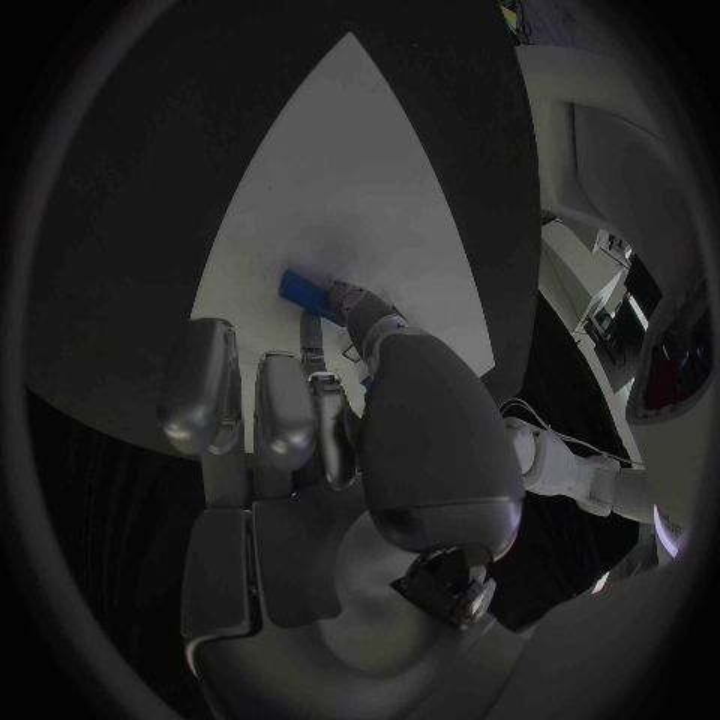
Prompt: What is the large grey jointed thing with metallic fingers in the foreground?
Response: A robot hand

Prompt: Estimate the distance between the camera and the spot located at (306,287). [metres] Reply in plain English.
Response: 0.130 metres, roughly.

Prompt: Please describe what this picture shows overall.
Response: A dim, round-edged wide-angle view looks past a grey mechanical hand with its fingers curled around or near a blue object. Beyond it is a pale pointed shape against a dark area, with white robot parts and a cluttered room off to the right.

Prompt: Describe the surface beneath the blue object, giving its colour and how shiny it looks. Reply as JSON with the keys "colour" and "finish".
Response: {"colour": "pale grey or white", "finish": "matte"}

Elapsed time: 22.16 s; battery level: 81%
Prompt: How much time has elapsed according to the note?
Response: The elapsed time is 22.16 s.

